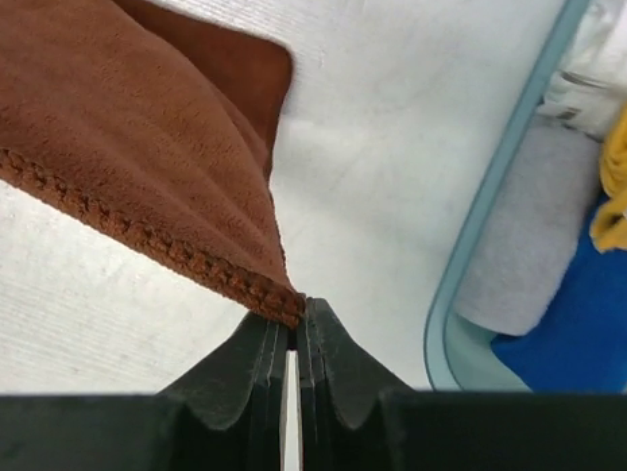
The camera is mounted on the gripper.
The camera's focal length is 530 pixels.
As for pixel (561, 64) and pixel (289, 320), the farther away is pixel (561, 64).
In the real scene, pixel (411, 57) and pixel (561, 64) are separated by 0.10 m, point to point.
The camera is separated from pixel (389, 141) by 0.36 m.
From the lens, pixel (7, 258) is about 0.38 m away.
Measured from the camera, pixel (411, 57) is 0.35 m away.
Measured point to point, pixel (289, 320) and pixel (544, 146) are 0.25 m apart.
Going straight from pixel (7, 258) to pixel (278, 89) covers 0.23 m.
